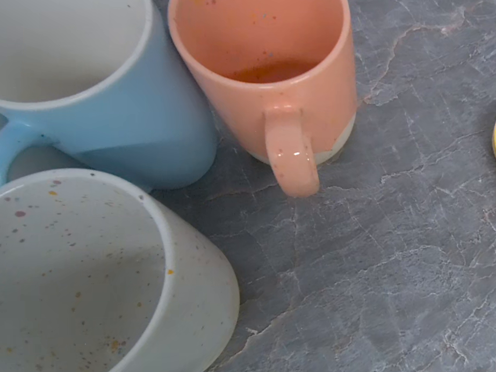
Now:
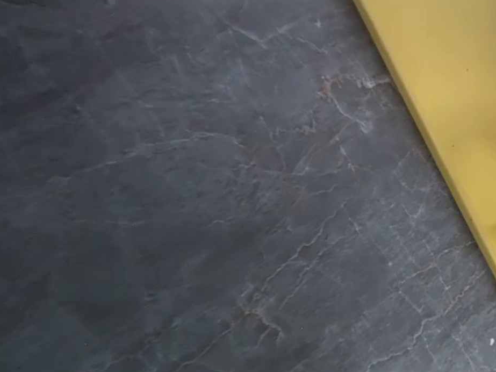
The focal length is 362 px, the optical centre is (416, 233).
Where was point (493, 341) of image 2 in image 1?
out of view
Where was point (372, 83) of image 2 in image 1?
out of view
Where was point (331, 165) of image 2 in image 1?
[490, 261]
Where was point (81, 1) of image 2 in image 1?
[371, 183]
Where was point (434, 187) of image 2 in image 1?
out of view
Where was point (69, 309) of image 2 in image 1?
[367, 337]
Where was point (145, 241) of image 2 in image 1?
[399, 303]
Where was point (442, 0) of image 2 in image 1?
out of view
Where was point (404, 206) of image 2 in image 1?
out of view
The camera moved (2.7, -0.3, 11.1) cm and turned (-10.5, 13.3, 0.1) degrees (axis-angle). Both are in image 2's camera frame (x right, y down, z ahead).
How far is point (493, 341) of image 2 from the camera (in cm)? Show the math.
In image 1: out of view, so can't triangulate
Estimated depth ≈ 16.5 cm
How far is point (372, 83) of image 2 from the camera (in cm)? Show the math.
In image 1: out of view, so can't triangulate
Estimated depth ≈ 16.2 cm
